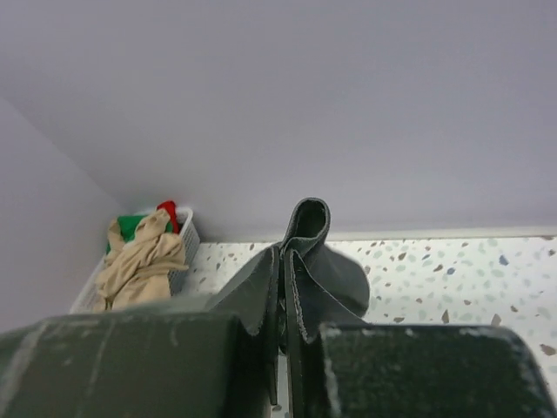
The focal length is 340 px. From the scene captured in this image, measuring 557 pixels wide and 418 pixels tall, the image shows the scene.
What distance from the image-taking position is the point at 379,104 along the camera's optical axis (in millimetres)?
532

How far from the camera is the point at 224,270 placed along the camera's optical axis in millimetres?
877

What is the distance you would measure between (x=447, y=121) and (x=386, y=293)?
32.9 centimetres

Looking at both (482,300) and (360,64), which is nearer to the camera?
(360,64)

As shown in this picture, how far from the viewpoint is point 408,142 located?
57.0cm

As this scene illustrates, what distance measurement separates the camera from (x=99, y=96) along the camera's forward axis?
0.686m

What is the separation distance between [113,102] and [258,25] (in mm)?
374

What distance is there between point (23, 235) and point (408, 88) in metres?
0.881

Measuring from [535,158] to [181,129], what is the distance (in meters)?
0.632

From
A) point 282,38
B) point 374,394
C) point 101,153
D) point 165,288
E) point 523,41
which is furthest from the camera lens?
point 101,153

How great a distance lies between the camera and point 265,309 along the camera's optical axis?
0.269ft

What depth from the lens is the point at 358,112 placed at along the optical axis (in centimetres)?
55.4

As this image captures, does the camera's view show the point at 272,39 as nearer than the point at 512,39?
No

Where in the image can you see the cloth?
(309,228)

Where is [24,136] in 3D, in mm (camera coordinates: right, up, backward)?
(-622, 186, -806)

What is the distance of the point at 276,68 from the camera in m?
0.531

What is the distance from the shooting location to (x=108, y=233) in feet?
3.085

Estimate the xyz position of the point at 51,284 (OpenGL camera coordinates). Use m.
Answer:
(-0.580, -0.173, -0.840)
